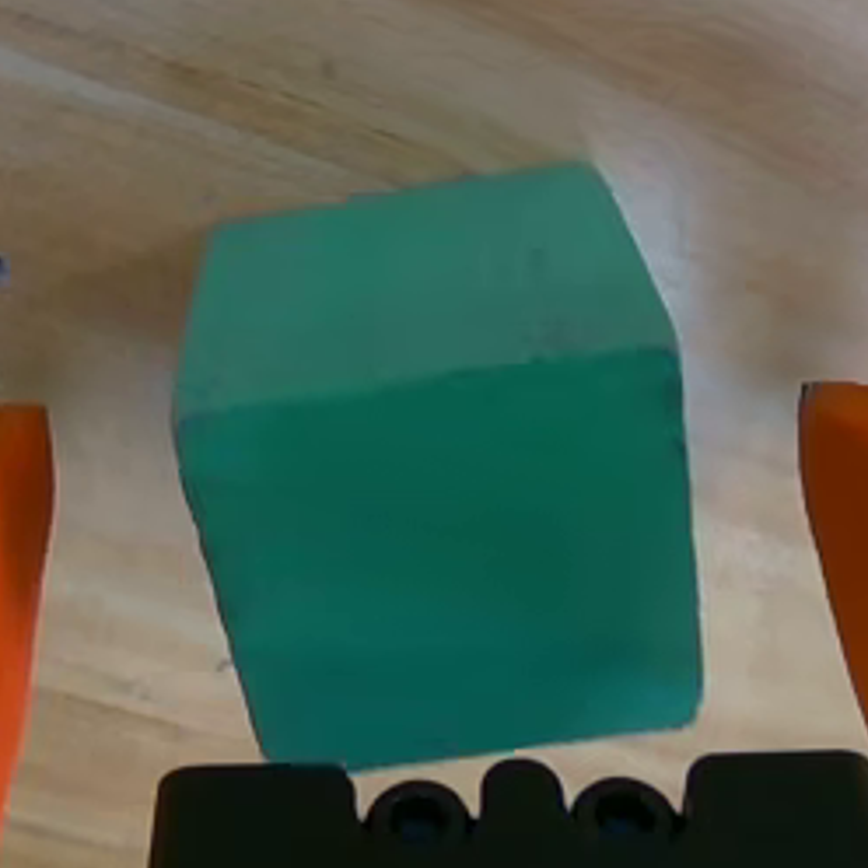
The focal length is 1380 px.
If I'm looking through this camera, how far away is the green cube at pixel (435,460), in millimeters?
It's about 111 millimeters away.

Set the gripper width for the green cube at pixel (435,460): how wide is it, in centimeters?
Approximately 4.0 centimeters.

